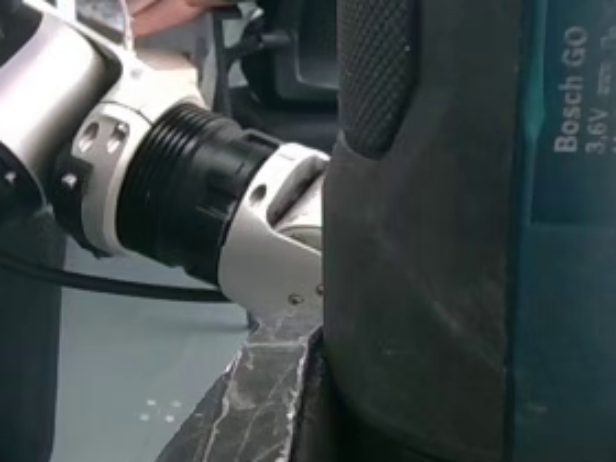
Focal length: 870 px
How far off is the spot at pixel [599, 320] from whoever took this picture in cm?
Approx. 6.3 cm.

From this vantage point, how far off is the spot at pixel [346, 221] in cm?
Approx. 7.2 cm.

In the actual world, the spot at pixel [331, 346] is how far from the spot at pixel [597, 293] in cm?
Approx. 2.6 cm.

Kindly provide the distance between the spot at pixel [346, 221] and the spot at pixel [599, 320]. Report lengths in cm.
Approx. 2.2 cm.

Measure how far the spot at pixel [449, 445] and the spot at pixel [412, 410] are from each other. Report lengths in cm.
Approx. 0.4 cm.

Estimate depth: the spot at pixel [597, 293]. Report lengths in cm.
Approx. 6.2 cm.

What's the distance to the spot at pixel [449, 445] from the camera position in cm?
Approx. 7.0 cm.

